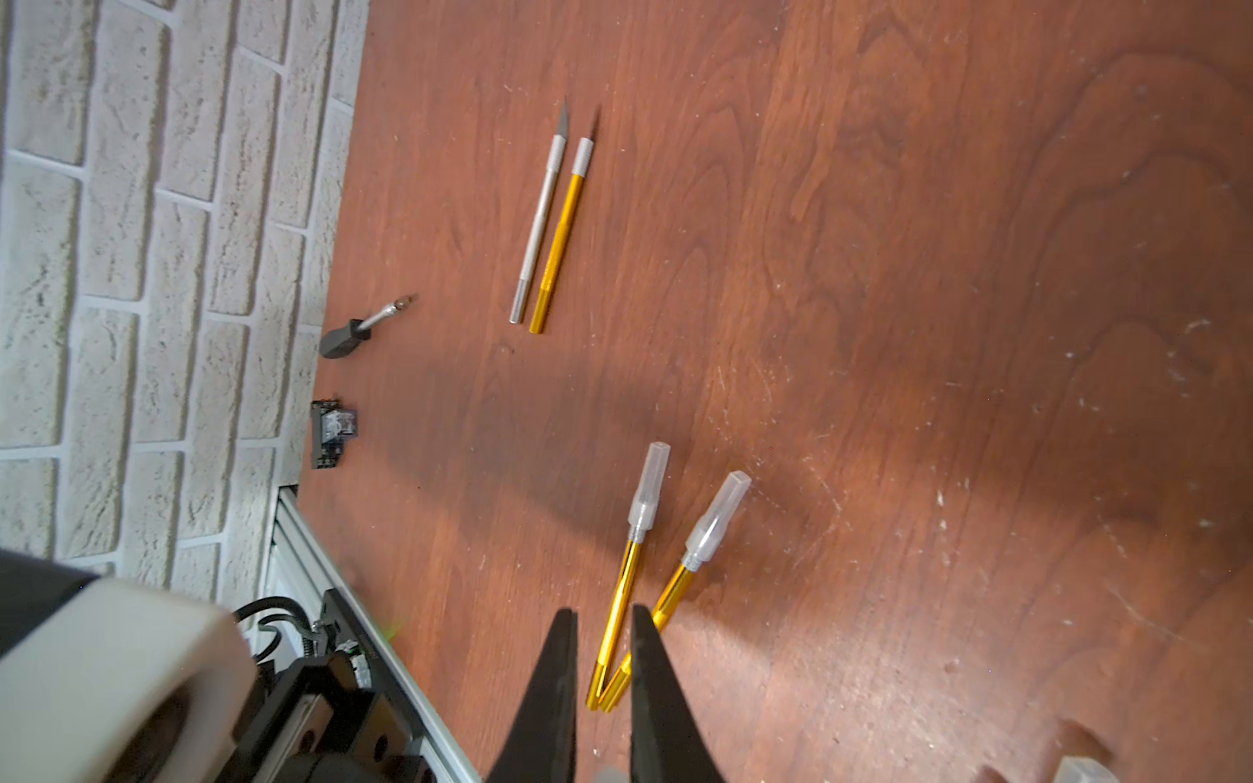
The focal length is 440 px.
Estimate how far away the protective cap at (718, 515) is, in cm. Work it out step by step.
Actual size ≈ 5.0 cm
Edge pixels: (687, 568), (744, 473)
Size in pixels = √((744 - 687)² + (568 - 473)²) = 111 px
Distance = focal length × actual size / size in pixels = 440 × 5.0 / 111 = 19.8 cm
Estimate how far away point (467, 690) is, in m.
0.311
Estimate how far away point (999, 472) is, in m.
0.140
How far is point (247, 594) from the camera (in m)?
0.602
